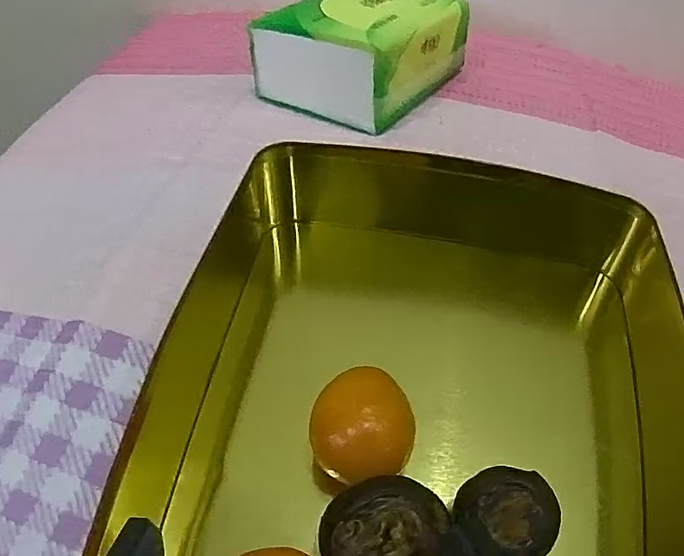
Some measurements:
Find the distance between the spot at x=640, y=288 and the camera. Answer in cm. 20.7 centimeters
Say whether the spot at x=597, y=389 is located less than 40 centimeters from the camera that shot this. yes
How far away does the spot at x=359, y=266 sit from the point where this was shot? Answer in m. 0.240 meters
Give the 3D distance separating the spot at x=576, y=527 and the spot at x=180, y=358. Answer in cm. 14.9 centimeters
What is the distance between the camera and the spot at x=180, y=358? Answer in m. 0.166 meters
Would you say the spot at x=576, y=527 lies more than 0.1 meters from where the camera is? yes
